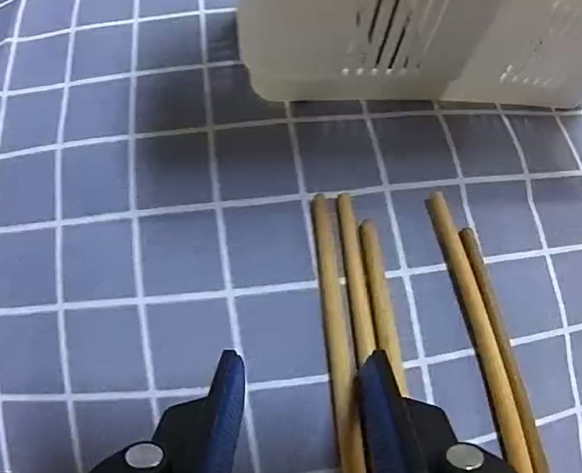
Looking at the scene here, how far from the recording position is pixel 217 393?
9.7cm

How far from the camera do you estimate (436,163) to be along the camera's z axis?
0.508ft

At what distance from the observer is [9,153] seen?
0.489ft

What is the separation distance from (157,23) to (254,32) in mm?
67

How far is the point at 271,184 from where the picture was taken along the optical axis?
0.491ft

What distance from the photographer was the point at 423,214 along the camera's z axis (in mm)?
149

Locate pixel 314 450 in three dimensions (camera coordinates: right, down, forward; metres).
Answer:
(0.007, 0.060, 0.126)

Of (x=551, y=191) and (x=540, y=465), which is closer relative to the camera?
(x=540, y=465)

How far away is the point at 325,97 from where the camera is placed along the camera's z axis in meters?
0.155

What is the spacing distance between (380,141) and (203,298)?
0.076m

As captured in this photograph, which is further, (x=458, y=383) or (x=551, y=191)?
(x=551, y=191)

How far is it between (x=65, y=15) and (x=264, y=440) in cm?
17.7

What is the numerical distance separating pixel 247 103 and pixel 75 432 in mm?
118

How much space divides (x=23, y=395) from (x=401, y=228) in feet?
0.423

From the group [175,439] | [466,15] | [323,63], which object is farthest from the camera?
[323,63]

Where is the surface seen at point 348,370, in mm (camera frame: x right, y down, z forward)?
(16, 38, 131)

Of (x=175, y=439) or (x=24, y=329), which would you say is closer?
(x=175, y=439)

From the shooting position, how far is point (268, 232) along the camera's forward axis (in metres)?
0.145

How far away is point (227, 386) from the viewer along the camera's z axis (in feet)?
0.331

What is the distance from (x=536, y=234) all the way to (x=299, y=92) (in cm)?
9.3

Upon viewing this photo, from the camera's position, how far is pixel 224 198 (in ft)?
0.484

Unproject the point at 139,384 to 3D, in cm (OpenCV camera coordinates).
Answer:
(-4.4, 4.2, 12.9)

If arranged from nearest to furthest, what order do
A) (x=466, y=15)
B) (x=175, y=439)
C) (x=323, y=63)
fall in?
(x=175, y=439)
(x=466, y=15)
(x=323, y=63)
